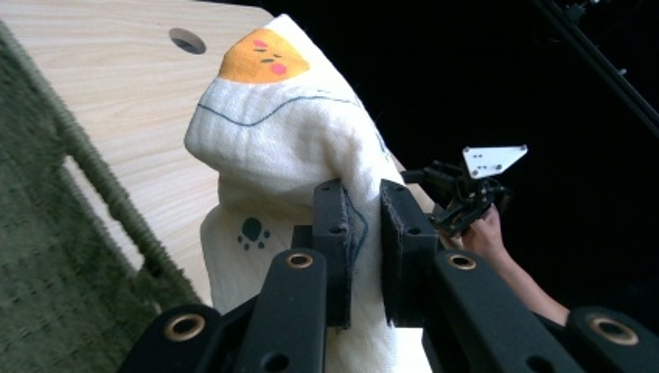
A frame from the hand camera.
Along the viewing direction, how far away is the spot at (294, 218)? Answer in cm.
13.1 cm
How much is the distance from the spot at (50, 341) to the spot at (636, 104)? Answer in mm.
1494 mm
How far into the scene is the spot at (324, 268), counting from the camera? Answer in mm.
69 mm
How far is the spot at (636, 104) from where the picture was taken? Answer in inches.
42.4 in
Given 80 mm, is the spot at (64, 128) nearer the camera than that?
no
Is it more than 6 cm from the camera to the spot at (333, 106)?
yes
